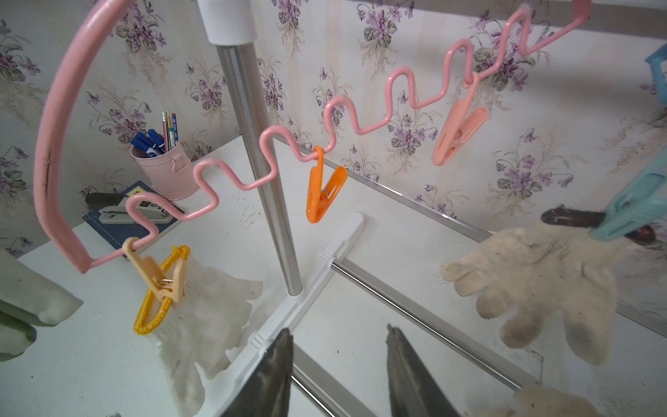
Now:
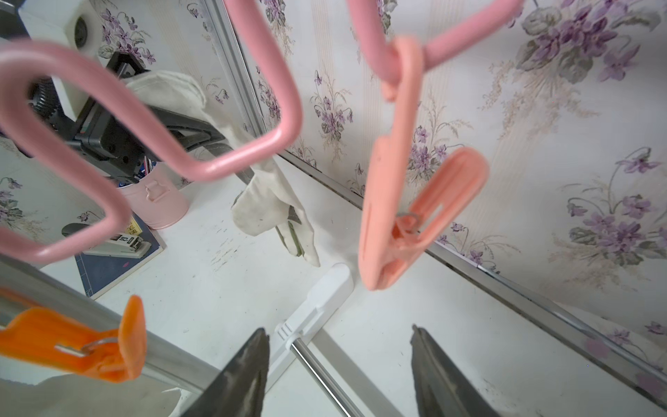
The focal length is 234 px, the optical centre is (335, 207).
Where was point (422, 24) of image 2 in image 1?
[414, 45]
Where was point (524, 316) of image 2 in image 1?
[473, 239]
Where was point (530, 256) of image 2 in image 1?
[475, 202]
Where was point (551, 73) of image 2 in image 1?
[488, 84]
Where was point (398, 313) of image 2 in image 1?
[396, 244]
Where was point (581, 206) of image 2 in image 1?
[503, 164]
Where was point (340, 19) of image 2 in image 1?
[350, 32]
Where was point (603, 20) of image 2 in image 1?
[512, 59]
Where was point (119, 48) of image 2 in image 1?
[135, 29]
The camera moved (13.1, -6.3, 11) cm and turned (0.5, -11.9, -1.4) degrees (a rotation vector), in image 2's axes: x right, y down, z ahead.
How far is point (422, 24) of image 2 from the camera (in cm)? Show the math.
Same point in image 1: (414, 45)
Lens distortion: small, but non-square pixels can throw off triangulation
Estimated depth ≈ 28.2 cm
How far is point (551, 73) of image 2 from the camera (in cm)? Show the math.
Same point in image 1: (488, 84)
Lens distortion: small, but non-square pixels can throw off triangulation
Estimated depth ≈ 22.5 cm
